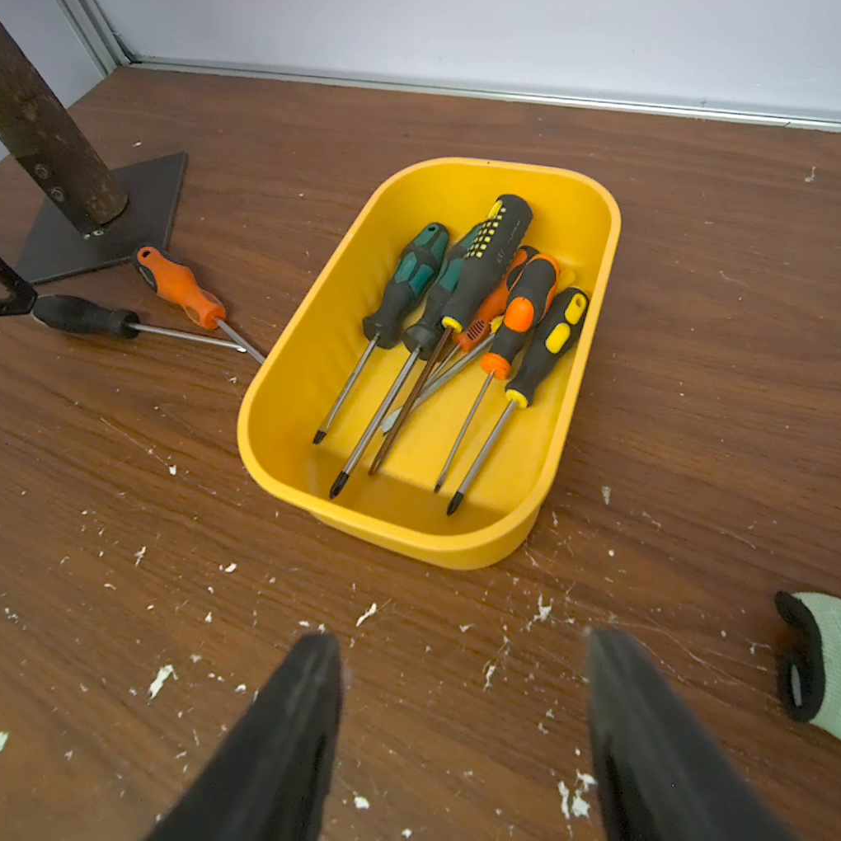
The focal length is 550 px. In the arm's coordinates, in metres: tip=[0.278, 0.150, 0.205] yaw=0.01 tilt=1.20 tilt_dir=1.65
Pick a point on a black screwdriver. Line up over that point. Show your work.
Black screwdriver: at (422, 255)
Spot straight below the gripper: (524, 797)
Gap right in the picture ~ -0.044 m
Gap up in the picture ~ 0.283 m
Picture right, in the arm's axes = (cos(yaw), sin(yaw)) = (cos(0.01), sin(0.01)) = (1.000, 0.010)
Picture up, in the arm's axes = (-sin(yaw), cos(yaw)) = (-0.010, 1.000)
Move = gap right * picture right + gap up * picture up = -0.044 * (1.000, 0.010) + 0.283 * (-0.010, 1.000) = (-0.047, 0.283) m
Target = tip + move = (0.278, 0.150) + (-0.047, 0.283) = (0.231, 0.433) m
Length of the move = sqrt((-0.047)**2 + 0.283**2) = 0.287 m
Already lined up (within 0.02 m)? 0.287 >= 0.02, so no
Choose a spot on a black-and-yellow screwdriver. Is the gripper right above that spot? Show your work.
Black-and-yellow screwdriver: at (559, 331)
Spot straight below the gripper: (524, 797)
Gap right in the picture ~ 0.043 m
Gap up in the picture ~ 0.215 m
Picture right, in the arm's axes = (cos(yaw), sin(yaw)) = (cos(0.01), sin(0.01)) = (1.000, 0.010)
Picture up, in the arm's axes = (-sin(yaw), cos(yaw)) = (-0.010, 1.000)
Move = gap right * picture right + gap up * picture up = 0.043 * (1.000, 0.010) + 0.215 * (-0.010, 1.000) = (0.041, 0.215) m
Target = tip + move = (0.278, 0.150) + (0.041, 0.215) = (0.319, 0.365) m
Length of the move = sqrt(0.041**2 + 0.215**2) = 0.219 m
Lined up (within 0.02 m)? 0.219 >= 0.02, so no
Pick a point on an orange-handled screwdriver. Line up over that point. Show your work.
Orange-handled screwdriver: at (169, 279)
Spot straight below the gripper: (524, 797)
Gap right in the picture ~ -0.251 m
Gap up in the picture ~ 0.305 m
Picture right, in the arm's axes = (cos(yaw), sin(yaw)) = (cos(0.01), sin(0.01)) = (1.000, 0.010)
Picture up, in the arm's axes = (-sin(yaw), cos(yaw)) = (-0.010, 1.000)
Move = gap right * picture right + gap up * picture up = -0.251 * (1.000, 0.010) + 0.305 * (-0.010, 1.000) = (-0.254, 0.302) m
Target = tip + move = (0.278, 0.150) + (-0.254, 0.302) = (0.024, 0.452) m
Length of the move = sqrt((-0.254)**2 + 0.302**2) = 0.395 m
Already lined up (within 0.02 m)? 0.395 >= 0.02, so no
